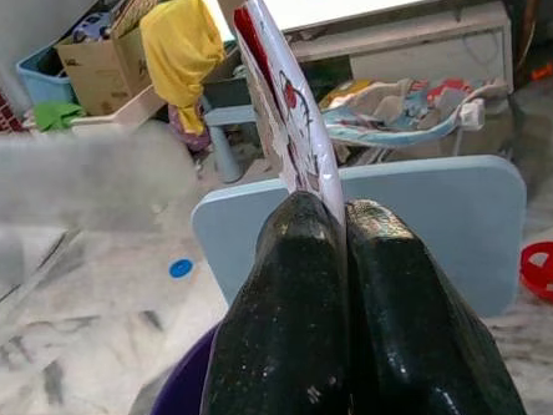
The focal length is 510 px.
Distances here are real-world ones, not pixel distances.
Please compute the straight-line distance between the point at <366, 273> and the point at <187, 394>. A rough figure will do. Around 42 cm
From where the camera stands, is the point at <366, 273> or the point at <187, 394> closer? The point at <366, 273>
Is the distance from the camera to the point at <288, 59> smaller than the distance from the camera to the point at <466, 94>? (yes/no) Yes
